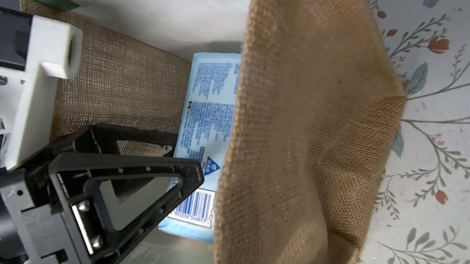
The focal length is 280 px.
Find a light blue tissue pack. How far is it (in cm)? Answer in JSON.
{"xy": [209, 100], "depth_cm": 22.4}
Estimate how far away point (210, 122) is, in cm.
22.0
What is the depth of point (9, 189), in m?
0.14
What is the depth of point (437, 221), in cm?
24.0
